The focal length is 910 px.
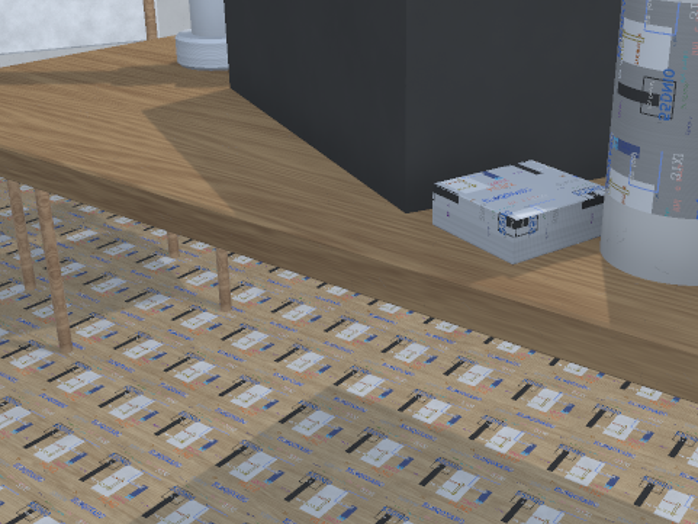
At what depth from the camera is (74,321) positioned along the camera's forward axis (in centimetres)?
224.8

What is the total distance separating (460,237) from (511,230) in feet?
0.165

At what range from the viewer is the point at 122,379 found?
1.997m

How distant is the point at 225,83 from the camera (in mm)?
961

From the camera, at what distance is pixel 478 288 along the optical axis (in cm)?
50.4

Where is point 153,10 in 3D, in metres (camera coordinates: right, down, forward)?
(-0.489, -0.631, 2.302)

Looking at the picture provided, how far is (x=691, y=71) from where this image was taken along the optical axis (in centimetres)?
45.1

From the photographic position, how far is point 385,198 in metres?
0.633

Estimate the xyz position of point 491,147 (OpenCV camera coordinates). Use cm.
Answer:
(9.8, -7.9, 61.5)

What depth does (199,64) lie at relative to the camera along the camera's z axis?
101.4 cm

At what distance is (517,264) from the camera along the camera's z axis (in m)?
0.528
